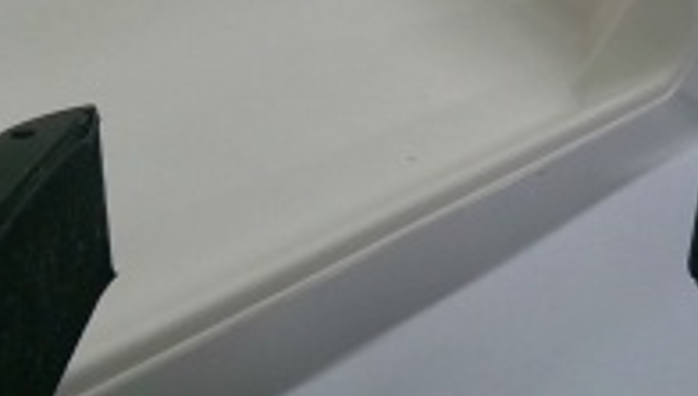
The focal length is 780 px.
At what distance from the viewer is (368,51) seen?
0.767ft

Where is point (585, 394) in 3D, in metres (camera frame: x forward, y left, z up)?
(0.168, -0.050, -0.041)

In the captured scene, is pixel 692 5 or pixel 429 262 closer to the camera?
pixel 429 262

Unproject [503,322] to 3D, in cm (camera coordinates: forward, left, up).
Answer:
(17.7, -3.4, -2.8)

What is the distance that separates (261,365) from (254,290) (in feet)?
0.088

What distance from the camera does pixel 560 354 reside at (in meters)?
0.174

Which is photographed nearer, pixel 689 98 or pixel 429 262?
pixel 429 262

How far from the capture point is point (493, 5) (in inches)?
10.51

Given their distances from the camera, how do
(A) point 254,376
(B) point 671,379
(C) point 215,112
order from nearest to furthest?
(A) point 254,376, (B) point 671,379, (C) point 215,112

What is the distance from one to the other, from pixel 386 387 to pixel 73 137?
0.091 m

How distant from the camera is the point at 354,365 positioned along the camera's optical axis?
16.1cm

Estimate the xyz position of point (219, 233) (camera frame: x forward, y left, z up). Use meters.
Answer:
(0.173, 0.029, -0.008)

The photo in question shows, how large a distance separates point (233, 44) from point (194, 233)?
73 mm

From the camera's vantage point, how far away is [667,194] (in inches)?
8.61

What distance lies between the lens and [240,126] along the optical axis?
19.9 centimetres

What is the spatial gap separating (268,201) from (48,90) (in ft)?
0.211

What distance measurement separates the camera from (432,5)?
259 millimetres

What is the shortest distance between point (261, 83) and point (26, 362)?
0.144 m

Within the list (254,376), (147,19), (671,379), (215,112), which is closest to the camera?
(254,376)

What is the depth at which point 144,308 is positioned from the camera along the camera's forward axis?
0.509ft

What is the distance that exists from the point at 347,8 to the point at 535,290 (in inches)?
4.45

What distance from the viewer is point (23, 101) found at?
0.616 ft
